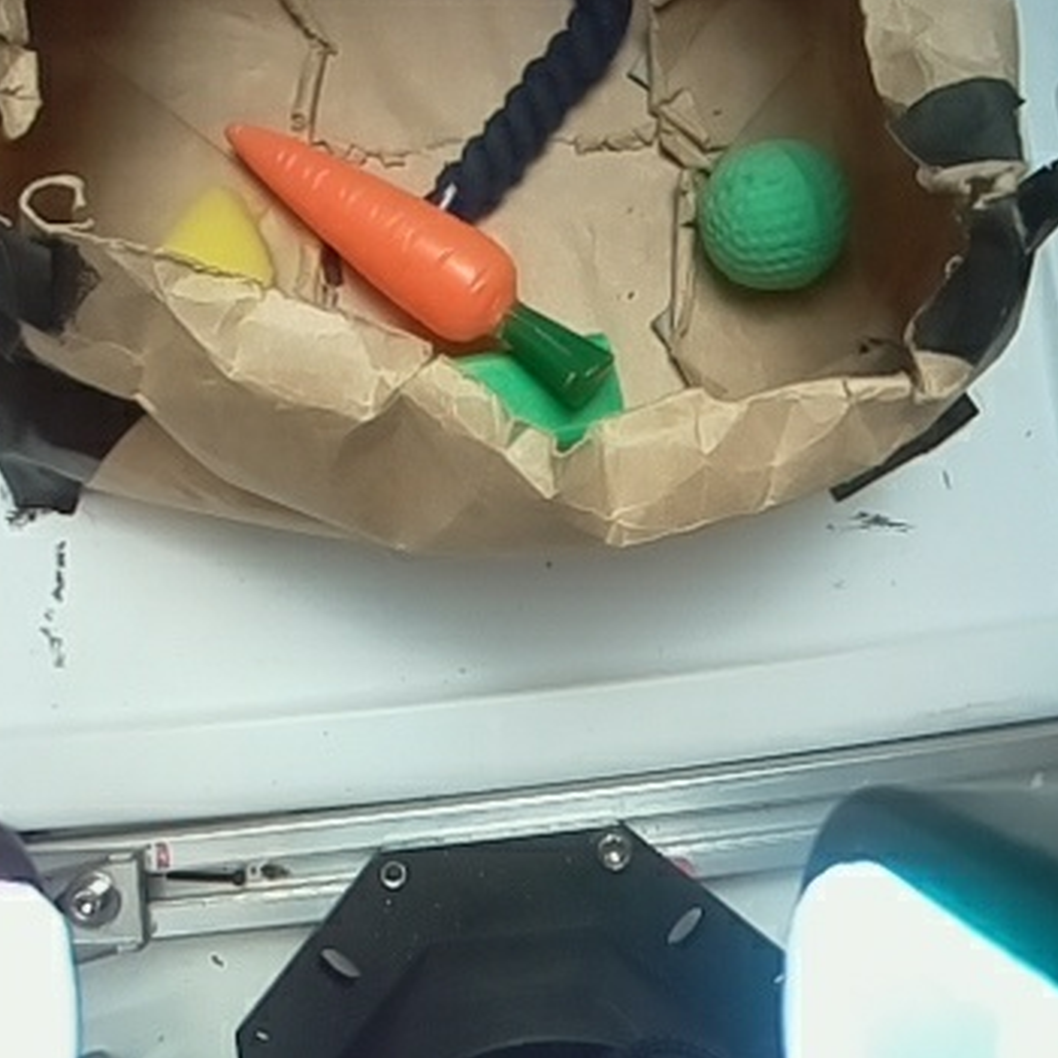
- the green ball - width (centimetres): 4
